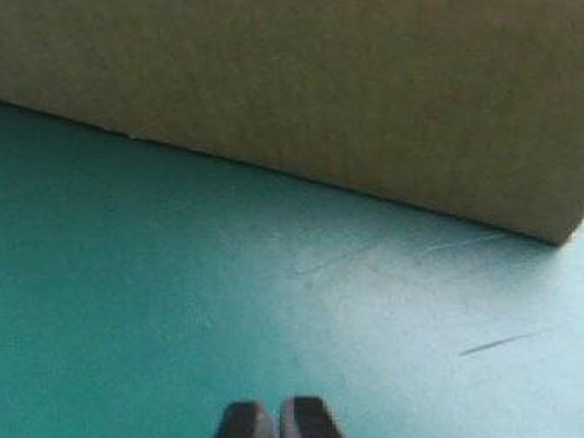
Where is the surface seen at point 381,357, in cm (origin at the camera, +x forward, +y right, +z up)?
(21.1, 2.2, -3.4)

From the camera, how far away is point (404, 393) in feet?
0.685

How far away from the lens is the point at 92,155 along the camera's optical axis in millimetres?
233

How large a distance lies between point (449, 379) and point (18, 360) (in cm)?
11.0

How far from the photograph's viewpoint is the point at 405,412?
20.8cm

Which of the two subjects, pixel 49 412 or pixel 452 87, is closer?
pixel 452 87

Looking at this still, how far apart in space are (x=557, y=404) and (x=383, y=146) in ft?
0.247

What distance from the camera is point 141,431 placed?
0.213 metres

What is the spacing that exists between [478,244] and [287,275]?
0.159ft

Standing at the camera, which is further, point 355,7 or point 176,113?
point 176,113

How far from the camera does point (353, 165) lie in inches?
8.02

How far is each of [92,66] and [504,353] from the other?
0.118 meters

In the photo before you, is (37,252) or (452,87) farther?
(37,252)

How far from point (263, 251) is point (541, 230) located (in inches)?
2.70

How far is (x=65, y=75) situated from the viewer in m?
0.203

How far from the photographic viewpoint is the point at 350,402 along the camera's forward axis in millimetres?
210

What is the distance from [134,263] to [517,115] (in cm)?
11.1

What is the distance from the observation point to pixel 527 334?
0.686 feet

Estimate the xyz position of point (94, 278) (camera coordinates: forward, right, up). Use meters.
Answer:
(0.224, -0.052, -0.016)

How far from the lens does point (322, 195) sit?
0.223 m

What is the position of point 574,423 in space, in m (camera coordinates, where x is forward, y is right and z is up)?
(0.203, 0.066, -0.048)
